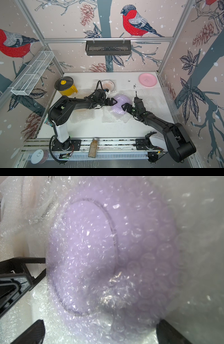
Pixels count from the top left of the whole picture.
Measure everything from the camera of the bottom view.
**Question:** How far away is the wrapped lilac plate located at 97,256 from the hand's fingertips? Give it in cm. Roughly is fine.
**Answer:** 6 centimetres

